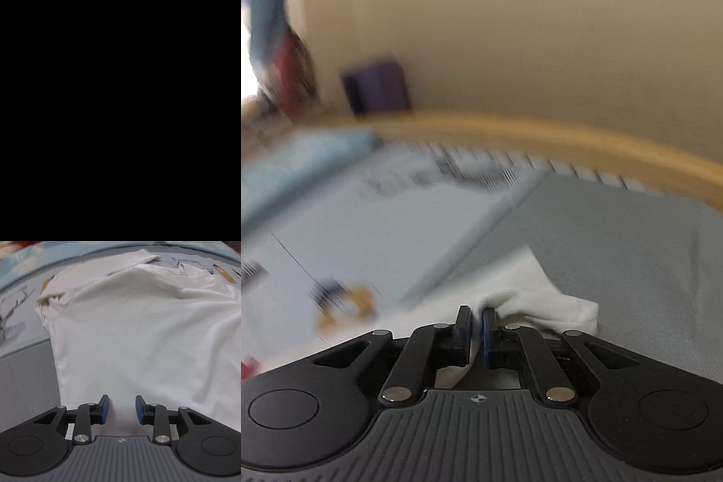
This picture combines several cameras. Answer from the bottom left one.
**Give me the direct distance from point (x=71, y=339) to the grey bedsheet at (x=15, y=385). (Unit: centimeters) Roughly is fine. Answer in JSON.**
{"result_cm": 14}

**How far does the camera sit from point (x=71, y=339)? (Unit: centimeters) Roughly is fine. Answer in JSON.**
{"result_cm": 21}

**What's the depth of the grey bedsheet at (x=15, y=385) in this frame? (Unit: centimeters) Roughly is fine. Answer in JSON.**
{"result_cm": 20}

